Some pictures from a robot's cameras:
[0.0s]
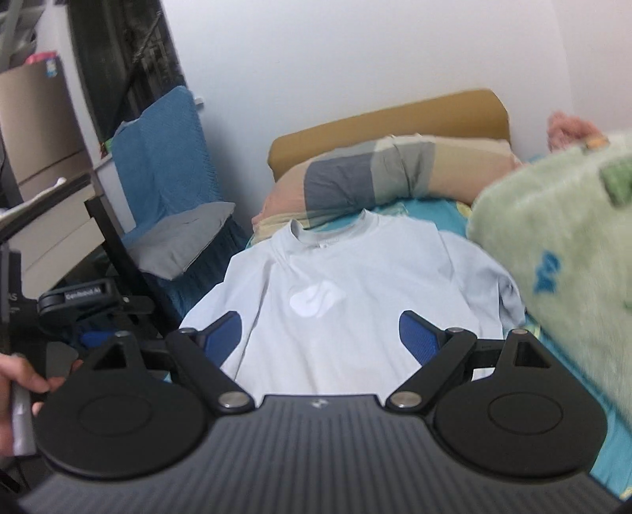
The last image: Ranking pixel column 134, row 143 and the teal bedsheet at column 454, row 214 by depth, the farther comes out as pixel column 134, row 143.
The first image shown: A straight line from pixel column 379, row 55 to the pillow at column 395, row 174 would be 0.537 metres long.
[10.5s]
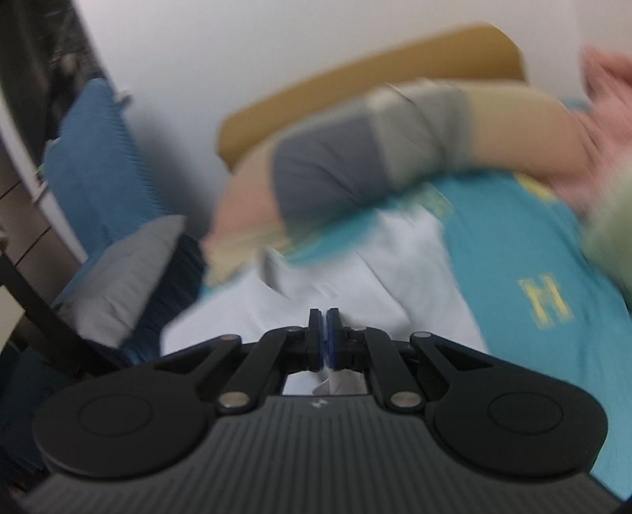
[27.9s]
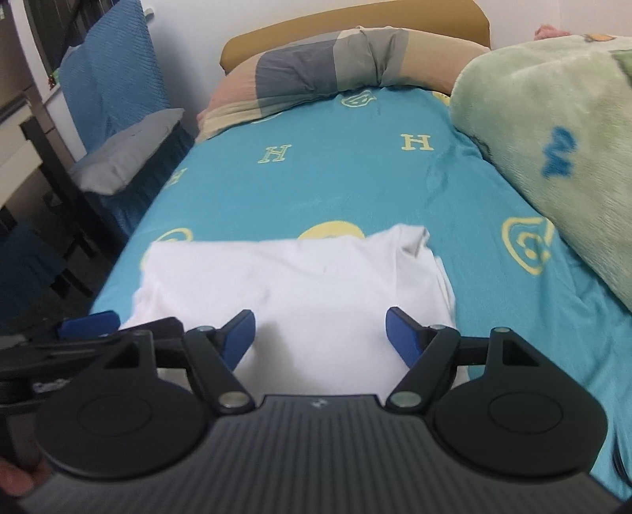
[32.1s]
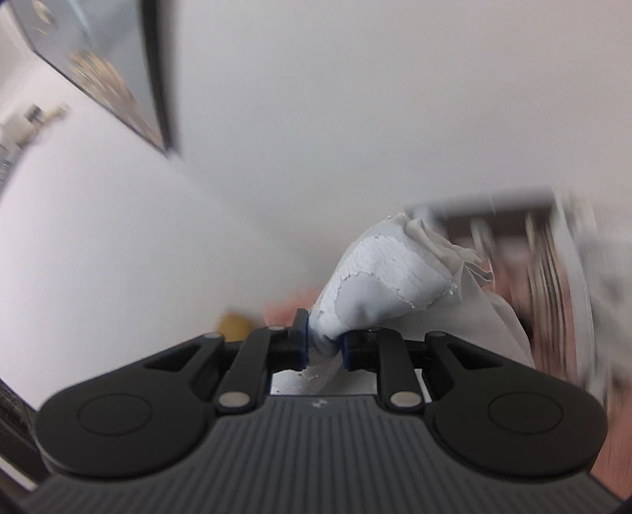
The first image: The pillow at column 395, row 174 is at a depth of 0.618 metres.
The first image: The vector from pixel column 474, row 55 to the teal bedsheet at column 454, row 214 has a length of 0.670 metres.
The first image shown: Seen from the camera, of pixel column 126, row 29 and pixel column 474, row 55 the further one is pixel column 126, row 29.
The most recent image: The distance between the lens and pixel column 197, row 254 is 1.206 metres.
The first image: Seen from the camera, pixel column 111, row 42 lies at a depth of 1.031 metres.
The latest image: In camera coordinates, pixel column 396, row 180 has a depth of 0.390 metres.
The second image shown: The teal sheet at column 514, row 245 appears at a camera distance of 0.256 metres.
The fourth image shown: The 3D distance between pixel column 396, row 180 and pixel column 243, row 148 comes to 0.343 metres.
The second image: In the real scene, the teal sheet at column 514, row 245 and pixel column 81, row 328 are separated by 0.760 metres, point to point.
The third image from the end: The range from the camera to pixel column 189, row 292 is 0.743 metres.
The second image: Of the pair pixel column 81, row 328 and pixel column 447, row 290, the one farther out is pixel column 81, row 328.
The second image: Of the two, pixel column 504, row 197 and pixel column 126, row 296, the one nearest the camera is pixel column 504, row 197.
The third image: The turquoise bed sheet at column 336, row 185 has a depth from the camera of 0.319 metres.
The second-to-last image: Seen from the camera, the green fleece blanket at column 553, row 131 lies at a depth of 0.192 metres.
